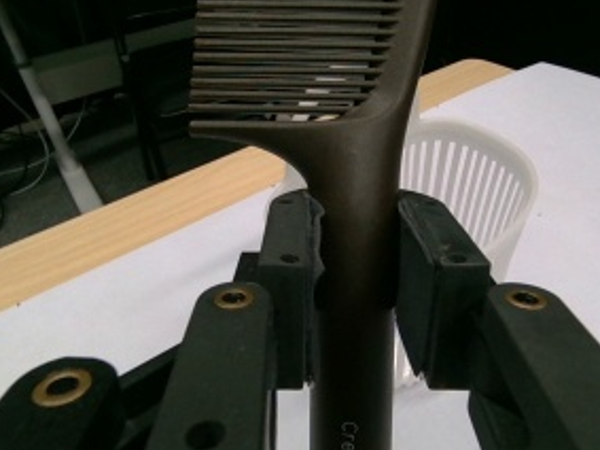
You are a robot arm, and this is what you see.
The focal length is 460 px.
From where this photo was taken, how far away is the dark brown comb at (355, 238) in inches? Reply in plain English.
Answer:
Somewhere near 3.8in.
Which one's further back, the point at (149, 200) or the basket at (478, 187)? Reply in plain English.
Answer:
the point at (149, 200)
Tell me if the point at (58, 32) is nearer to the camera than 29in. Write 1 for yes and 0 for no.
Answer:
0
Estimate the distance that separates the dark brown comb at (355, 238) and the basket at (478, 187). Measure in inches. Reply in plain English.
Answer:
It comes to 7.6in.
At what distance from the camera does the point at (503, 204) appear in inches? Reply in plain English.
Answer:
Its depth is about 9.7in.
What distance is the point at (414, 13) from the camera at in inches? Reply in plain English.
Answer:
About 3.8in from the camera.
